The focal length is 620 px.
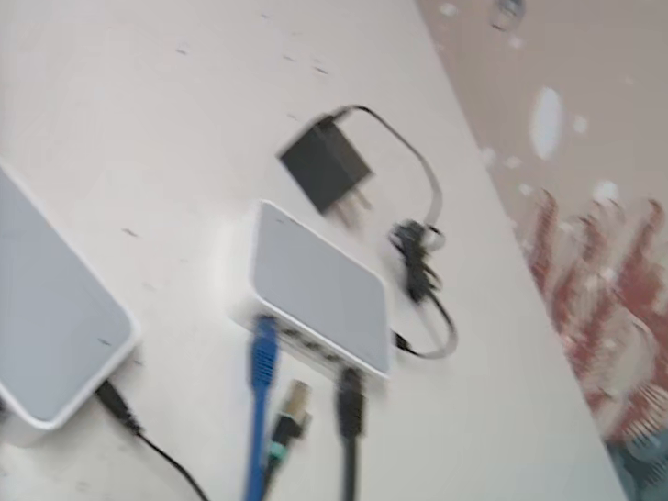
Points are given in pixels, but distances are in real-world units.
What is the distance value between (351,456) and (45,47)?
0.862 ft

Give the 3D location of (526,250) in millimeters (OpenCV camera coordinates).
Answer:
(170, 3, 689)

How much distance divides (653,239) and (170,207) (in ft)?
1.478

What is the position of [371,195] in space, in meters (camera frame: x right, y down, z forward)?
(0.021, -0.037, 0.497)

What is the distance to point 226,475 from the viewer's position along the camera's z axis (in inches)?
10.82

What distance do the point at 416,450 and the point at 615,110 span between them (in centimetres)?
41.0

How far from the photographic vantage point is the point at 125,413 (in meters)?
0.234

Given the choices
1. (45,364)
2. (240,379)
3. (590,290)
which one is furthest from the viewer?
(590,290)

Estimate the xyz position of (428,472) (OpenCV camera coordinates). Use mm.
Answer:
(49, 121, 385)

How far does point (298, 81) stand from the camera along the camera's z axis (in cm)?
50.4

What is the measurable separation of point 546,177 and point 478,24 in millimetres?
191

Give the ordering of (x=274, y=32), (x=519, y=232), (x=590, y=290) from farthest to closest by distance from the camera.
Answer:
(x=519, y=232)
(x=590, y=290)
(x=274, y=32)

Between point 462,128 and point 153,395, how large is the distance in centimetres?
50.1

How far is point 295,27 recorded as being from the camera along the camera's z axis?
546mm

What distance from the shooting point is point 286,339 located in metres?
0.338

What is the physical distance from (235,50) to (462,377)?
0.266 m

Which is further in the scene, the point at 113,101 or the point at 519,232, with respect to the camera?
the point at 519,232

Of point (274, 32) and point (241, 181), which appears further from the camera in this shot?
point (274, 32)

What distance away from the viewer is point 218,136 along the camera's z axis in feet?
1.295

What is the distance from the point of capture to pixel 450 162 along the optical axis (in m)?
0.630

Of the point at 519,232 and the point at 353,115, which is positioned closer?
the point at 353,115

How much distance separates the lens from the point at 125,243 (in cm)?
29.4

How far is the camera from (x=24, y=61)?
0.302 meters
